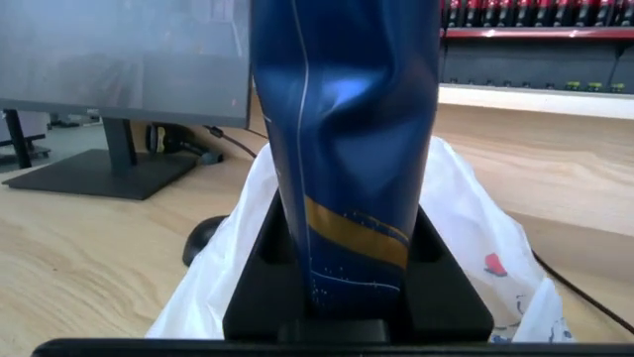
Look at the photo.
* **the spot at pixel 131,249 camera distance:** 35.6 cm
* **the spot at pixel 235,38 vs the spot at pixel 41,273 nearer:** the spot at pixel 41,273
* **the spot at pixel 215,257 camera distance:** 22.5 cm
* **Euclidean the spot at pixel 284,314–the spot at pixel 145,70:** 53.3 cm
* **measured depth of the spot at pixel 62,104:** 51.7 cm
* **spatial distance the spot at pixel 41,273 to the spot at pixel 62,104:** 32.4 cm
